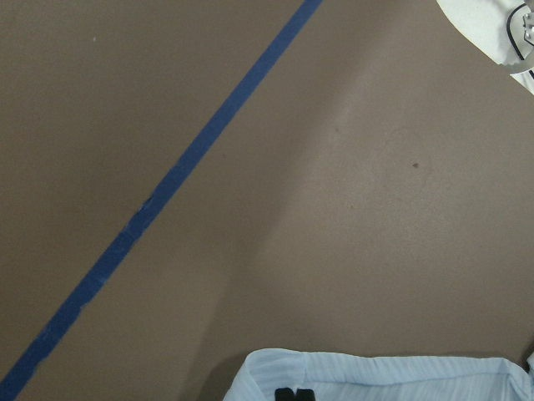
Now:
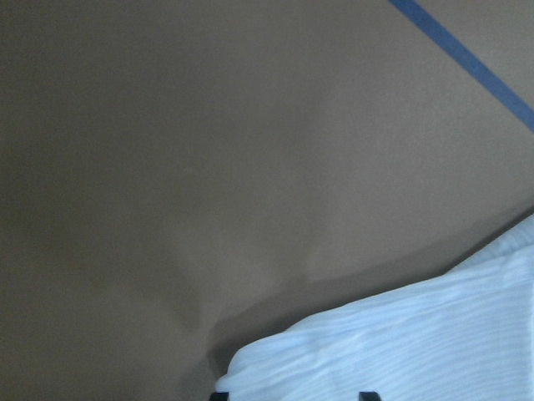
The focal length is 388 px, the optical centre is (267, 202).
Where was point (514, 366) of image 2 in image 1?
out of view
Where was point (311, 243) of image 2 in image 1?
out of view
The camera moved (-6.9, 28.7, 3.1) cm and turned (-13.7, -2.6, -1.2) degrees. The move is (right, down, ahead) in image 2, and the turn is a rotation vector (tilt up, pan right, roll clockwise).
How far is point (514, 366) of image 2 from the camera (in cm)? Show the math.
Match in image 1: out of view, so can't triangulate
Depth ≈ 22.9 cm
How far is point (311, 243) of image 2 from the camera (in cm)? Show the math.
Match in image 1: out of view, so can't triangulate
Depth ≈ 19.9 cm
